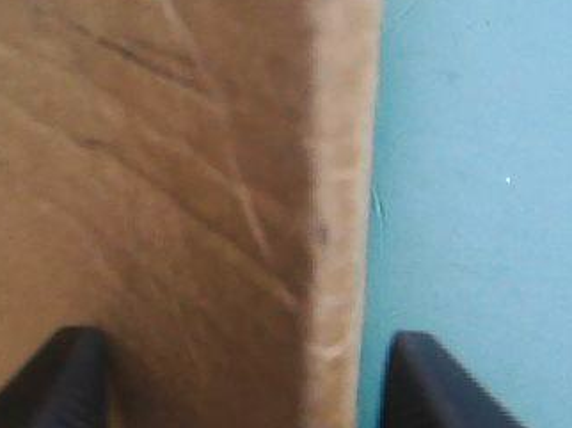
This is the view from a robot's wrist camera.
<question>Under 0.3 metres from the camera, pixel column 473, row 212? Return a boolean.</question>
<answer>true</answer>
<question>Looking at this photo, what's the depth of pixel column 121, row 418? Measure in meters. Number only.</question>
<answer>0.133</answer>
<question>How far away does pixel column 528, row 345 sit from the point where this was shot? Measure in meters. Number only.</question>
<answer>0.205</answer>
<question>How far does the camera sit from pixel column 404, row 302? Measure in meters. Number only.</question>
<answer>0.209</answer>
<question>Distance from pixel column 121, row 418 to pixel column 443, row 329? Measure in meters. Number only.</question>
<answer>0.096</answer>
